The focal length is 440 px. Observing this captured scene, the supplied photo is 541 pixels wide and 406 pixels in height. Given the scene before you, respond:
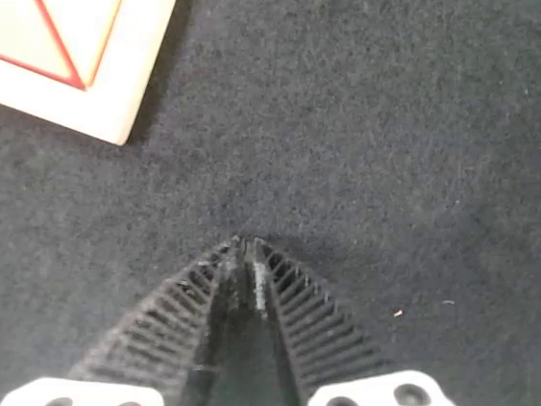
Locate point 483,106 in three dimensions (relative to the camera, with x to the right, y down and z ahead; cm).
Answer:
(6.3, -2.9, 12.9)

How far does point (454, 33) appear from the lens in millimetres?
128

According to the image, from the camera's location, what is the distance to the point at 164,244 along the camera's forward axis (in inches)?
4.82

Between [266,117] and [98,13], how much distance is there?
0.168ft

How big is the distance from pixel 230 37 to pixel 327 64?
0.029 m

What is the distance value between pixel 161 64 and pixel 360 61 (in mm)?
57

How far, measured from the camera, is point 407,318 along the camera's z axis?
129 mm

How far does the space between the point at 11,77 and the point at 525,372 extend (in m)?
0.168

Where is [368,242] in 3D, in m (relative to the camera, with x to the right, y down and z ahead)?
(0.029, 0.012, 0.127)

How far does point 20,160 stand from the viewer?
0.118m

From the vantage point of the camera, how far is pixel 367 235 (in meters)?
0.127

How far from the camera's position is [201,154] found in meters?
0.123

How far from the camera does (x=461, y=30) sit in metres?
0.128

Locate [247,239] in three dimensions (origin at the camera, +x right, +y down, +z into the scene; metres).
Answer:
(-0.007, 0.010, 0.124)

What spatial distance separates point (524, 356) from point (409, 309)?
3.9 centimetres

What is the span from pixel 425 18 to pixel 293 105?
4.7 cm

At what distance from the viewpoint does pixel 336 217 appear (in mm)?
126

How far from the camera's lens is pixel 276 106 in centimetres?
12.4
